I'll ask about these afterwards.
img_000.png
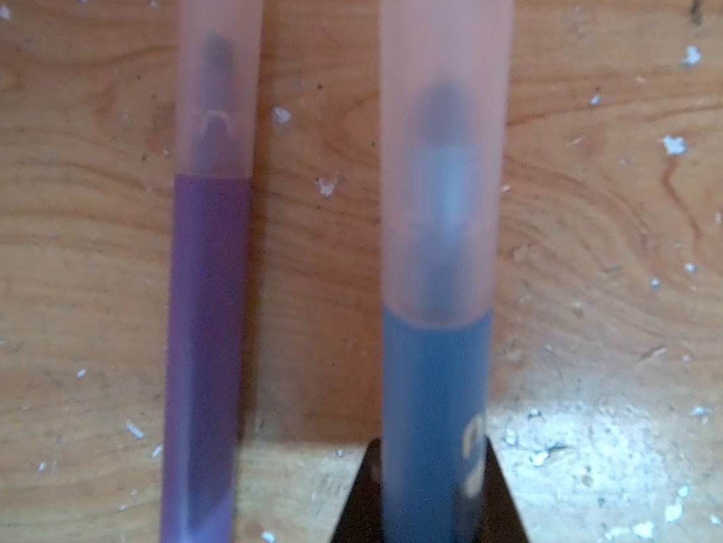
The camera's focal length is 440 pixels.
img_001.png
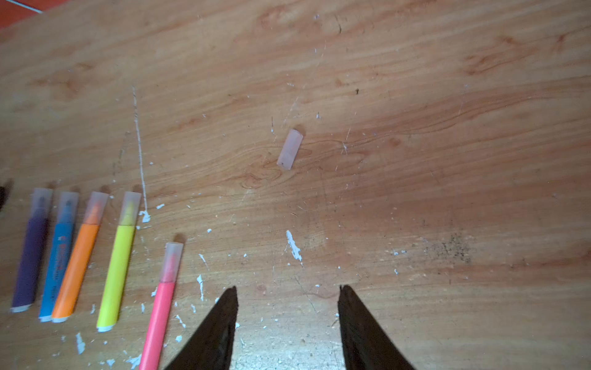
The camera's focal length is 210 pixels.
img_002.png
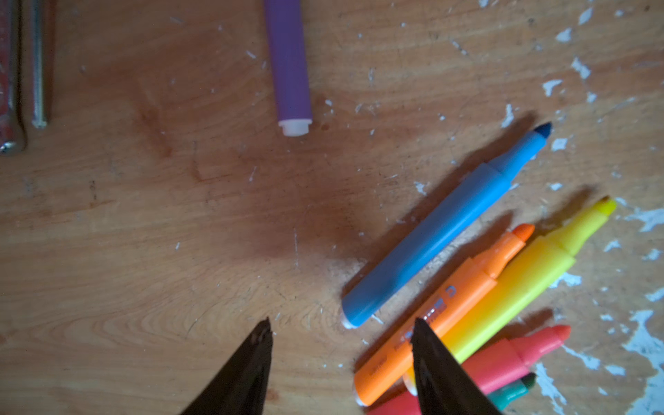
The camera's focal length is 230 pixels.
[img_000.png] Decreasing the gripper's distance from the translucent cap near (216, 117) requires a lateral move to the left.
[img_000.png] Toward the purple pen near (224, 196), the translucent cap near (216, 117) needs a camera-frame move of 0.000 meters to the right, 0.015 meters down and 0.003 meters forward.
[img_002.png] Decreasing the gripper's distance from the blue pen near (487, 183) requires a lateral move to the right.
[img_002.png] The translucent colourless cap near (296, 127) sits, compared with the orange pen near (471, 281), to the left in the photo.
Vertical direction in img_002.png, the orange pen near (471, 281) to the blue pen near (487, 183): up.
